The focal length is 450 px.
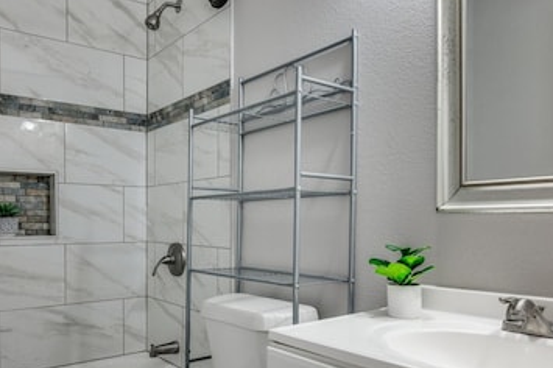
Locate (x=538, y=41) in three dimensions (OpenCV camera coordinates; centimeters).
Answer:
(61, -33, 118)

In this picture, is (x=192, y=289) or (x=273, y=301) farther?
(x=192, y=289)

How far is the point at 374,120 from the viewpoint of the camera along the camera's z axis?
1.45 meters

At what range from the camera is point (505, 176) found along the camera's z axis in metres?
1.18

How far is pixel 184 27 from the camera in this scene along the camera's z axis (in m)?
2.32

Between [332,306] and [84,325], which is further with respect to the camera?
[84,325]

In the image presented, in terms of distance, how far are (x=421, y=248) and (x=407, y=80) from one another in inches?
18.9

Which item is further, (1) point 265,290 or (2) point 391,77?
(1) point 265,290

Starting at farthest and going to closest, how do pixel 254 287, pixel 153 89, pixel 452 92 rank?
pixel 153 89
pixel 254 287
pixel 452 92

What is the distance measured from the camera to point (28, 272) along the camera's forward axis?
82.9 inches

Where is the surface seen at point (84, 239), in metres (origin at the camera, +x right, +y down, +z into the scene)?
(-1.02, 0.29, 2.30)

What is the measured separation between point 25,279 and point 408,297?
5.99 feet

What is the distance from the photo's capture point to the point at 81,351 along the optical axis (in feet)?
7.31

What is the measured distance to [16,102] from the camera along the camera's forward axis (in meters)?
2.15

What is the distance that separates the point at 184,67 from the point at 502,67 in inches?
59.2

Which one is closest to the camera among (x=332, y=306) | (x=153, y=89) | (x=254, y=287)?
(x=332, y=306)

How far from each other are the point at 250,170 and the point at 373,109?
608 mm

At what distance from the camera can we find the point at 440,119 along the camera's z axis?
128cm

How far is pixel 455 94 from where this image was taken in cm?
128

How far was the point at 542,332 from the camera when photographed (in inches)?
38.4

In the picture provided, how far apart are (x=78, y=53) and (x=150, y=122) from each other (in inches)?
19.7

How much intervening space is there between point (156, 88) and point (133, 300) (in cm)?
119

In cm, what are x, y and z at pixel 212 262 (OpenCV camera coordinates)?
(-30, 36, 202)
